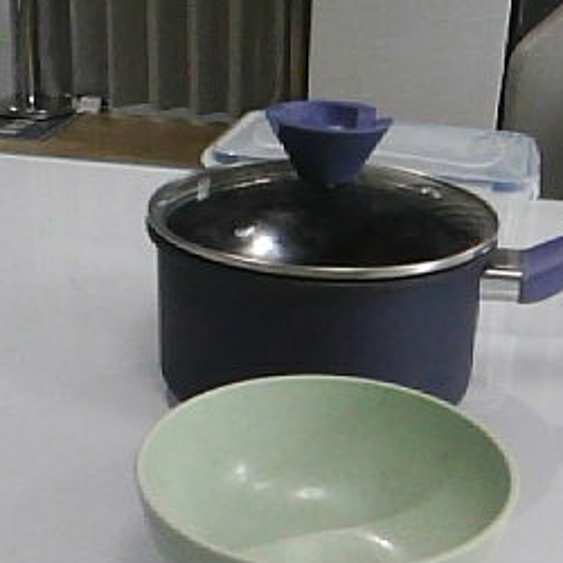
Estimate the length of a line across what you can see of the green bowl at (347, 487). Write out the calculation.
Real span ~ 13.1 cm
Edges: (139, 450), (493, 541)
Apparent span = sqrt((493 - 139)**2 + (541 - 450)**2) = 366 px
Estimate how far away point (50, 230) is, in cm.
76.9
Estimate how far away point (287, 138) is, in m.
0.52
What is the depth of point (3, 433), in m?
0.52
